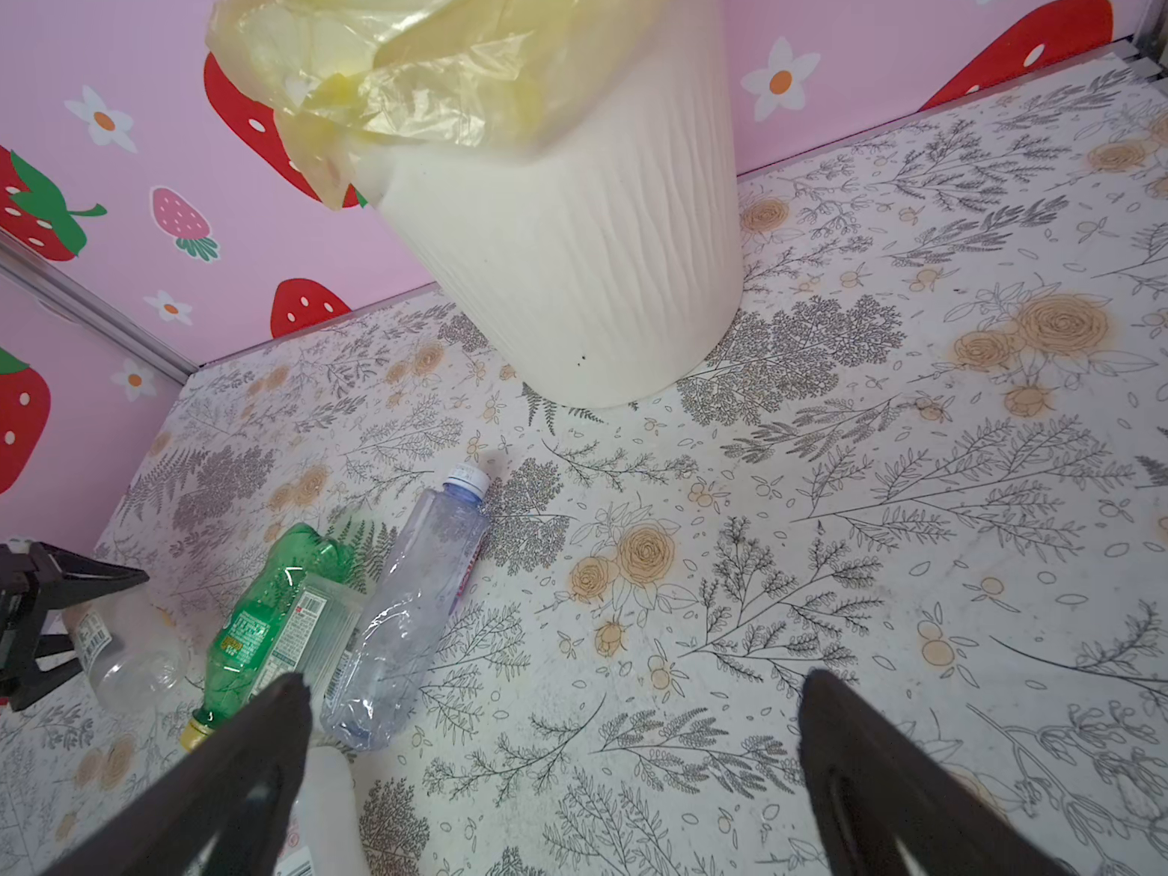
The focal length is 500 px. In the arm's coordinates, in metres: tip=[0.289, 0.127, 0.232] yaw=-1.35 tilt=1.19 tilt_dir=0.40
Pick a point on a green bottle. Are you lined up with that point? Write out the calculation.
Green bottle: pixel (311, 559)
Spot straight below the gripper: (732, 792)
Offset right in the picture: about -0.285 m
Offset up in the picture: about 0.150 m
Picture right, in the arm's axes = (cos(yaw), sin(yaw)) = (cos(-1.35), sin(-1.35)) = (0.219, -0.976)
Picture up, in the arm's axes = (-sin(yaw), cos(yaw)) = (0.976, 0.219)
Move = offset right * picture right + offset up * picture up = -0.285 * (0.219, -0.976) + 0.150 * (0.976, 0.219) = (0.084, 0.311) m
New position = tip + move = (0.289, 0.127) + (0.084, 0.311) = (0.373, 0.438) m
Length of the move = sqrt(0.084^2 + 0.311^2) = 0.322 m
Lined up (within 0.02 m)? 0.322 >= 0.02, so no
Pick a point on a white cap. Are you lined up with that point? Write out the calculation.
White cap: pixel (466, 475)
Spot straight below the gripper: (732, 792)
Offset right in the picture: about -0.148 m
Offset up in the picture: about 0.189 m
Picture right, in the arm's axes = (cos(yaw), sin(yaw)) = (cos(-1.35), sin(-1.35)) = (0.219, -0.976)
Picture up, in the arm's axes = (-sin(yaw), cos(yaw)) = (0.976, 0.219)
Move = offset right * picture right + offset up * picture up = -0.148 * (0.219, -0.976) + 0.189 * (0.976, 0.219) = (0.152, 0.186) m
New position = tip + move = (0.289, 0.127) + (0.152, 0.186) = (0.441, 0.313) m
Length of the move = sqrt(0.152^2 + 0.186^2) = 0.240 m
Lined up (within 0.02 m)? 0.240 >= 0.02, so no
